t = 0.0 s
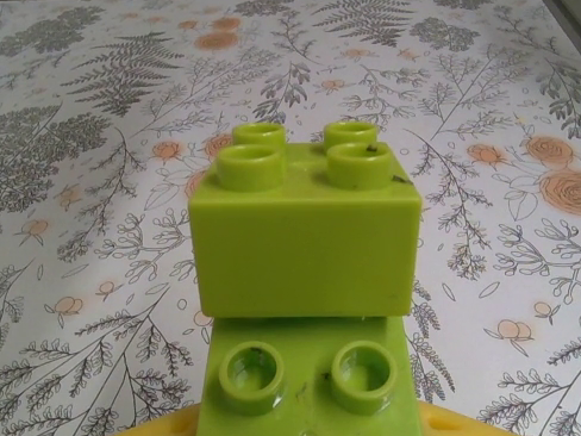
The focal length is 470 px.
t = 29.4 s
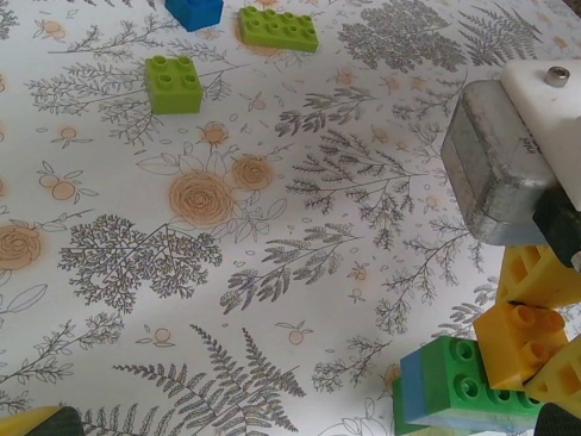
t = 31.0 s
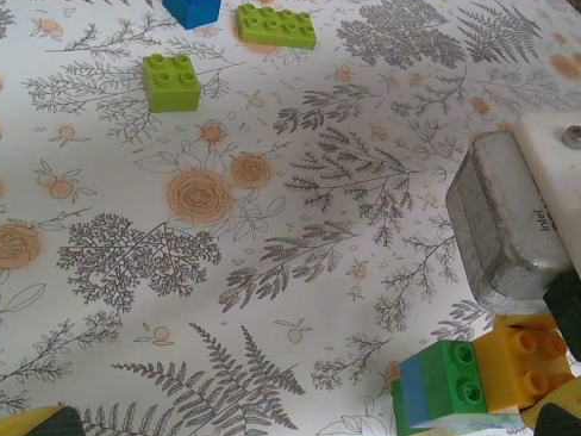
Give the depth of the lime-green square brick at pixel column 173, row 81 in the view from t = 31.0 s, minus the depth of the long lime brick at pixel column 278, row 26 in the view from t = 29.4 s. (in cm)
-7.2 cm
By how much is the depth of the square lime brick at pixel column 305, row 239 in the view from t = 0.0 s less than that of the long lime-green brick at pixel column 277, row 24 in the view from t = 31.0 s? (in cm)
30.7 cm
